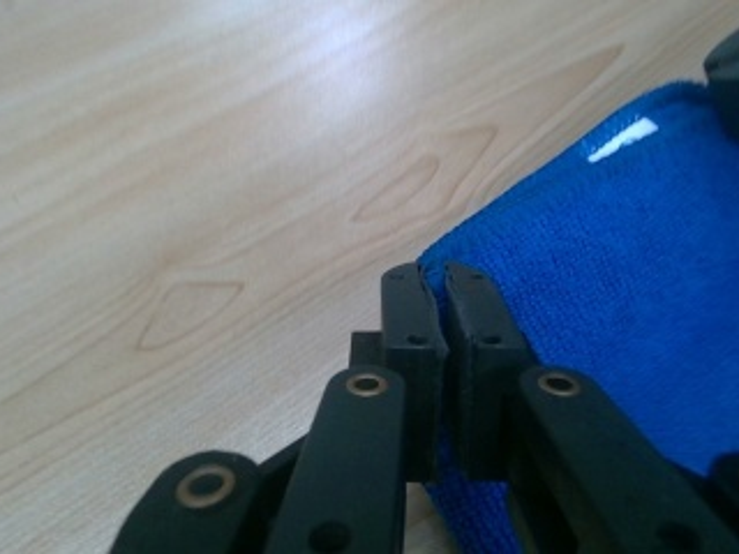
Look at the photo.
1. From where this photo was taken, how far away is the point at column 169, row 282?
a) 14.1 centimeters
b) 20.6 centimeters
a
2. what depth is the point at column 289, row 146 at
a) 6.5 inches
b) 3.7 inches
a
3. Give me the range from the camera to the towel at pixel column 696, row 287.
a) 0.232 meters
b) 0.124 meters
b
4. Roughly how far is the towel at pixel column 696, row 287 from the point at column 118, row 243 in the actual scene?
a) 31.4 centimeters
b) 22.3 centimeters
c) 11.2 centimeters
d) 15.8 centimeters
d
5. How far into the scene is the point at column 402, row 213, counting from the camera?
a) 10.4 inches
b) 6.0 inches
b
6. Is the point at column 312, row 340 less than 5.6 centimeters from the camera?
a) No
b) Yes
a
